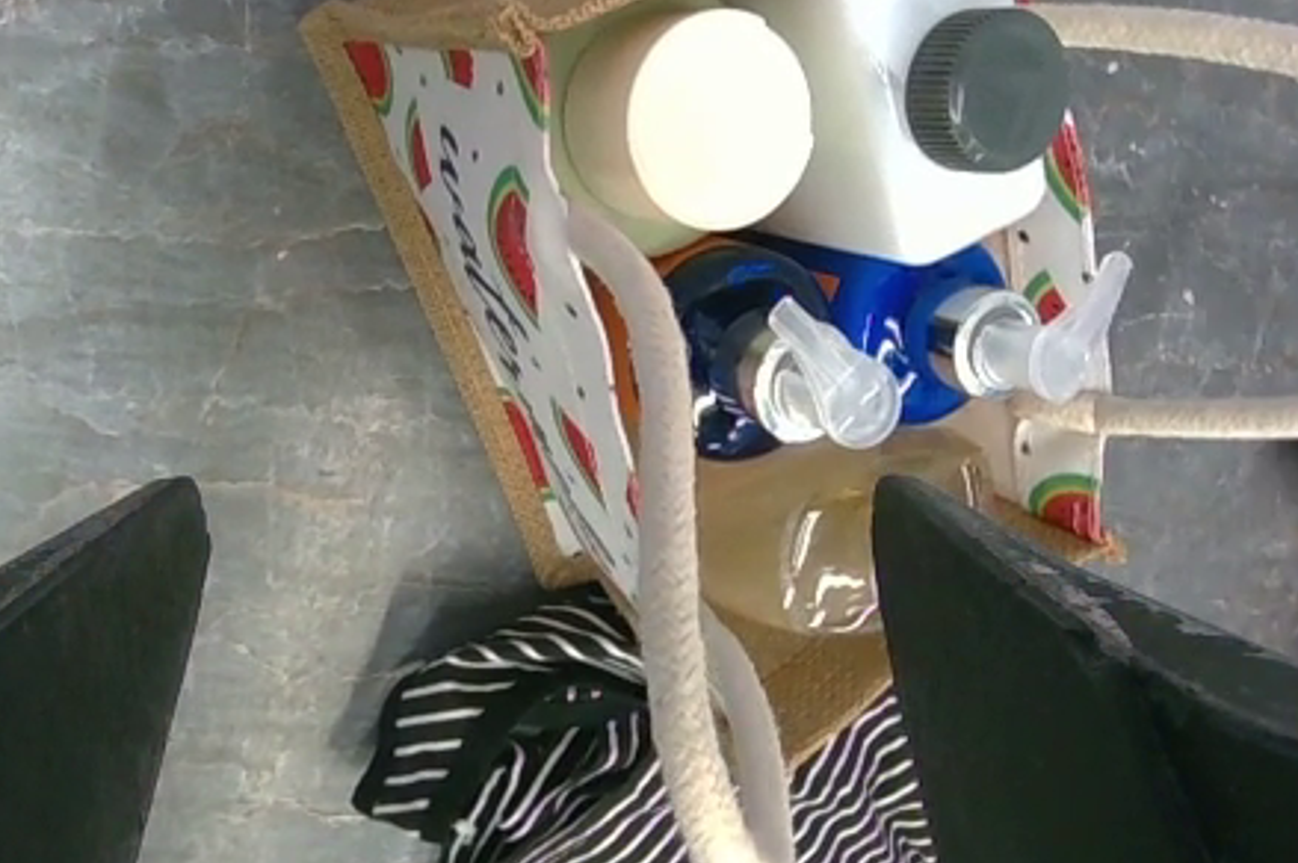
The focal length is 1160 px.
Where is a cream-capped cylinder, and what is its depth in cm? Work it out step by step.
Location: (687, 122)
Opposite edges: (656, 14), (715, 230)
Size in pixels = √((715 - 656)² + (230 - 14)²) = 224 px
Actual size ≈ 4.7 cm
Distance = focal length × actual size / size in pixels = 1160 × 4.7 / 224 = 24.3 cm
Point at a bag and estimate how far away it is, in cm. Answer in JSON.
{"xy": [533, 530], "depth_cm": 42.5}
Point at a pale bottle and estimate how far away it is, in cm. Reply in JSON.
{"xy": [805, 560], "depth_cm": 28.9}
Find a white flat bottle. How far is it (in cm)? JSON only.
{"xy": [864, 1], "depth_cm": 25.0}
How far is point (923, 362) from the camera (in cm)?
29.8
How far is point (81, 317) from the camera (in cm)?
35.2
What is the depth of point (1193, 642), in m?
0.091
